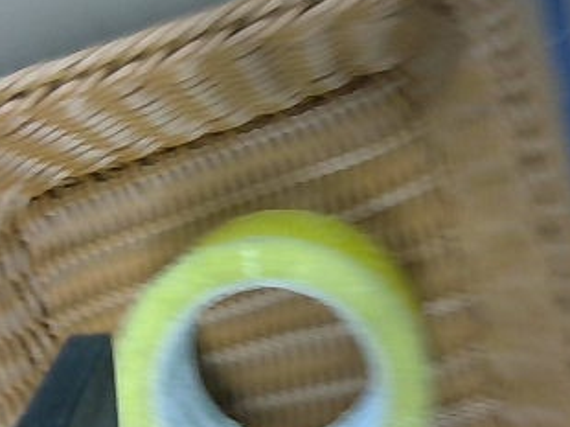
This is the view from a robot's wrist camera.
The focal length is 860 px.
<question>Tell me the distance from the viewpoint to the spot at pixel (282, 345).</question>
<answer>~348 mm</answer>
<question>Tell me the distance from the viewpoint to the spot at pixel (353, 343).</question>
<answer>~342 mm</answer>
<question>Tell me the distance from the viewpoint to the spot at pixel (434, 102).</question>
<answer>~314 mm</answer>
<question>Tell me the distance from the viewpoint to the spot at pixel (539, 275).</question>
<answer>~287 mm</answer>
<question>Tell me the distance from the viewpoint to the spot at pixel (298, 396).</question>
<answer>~350 mm</answer>
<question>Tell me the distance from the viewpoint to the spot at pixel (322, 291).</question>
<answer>~285 mm</answer>
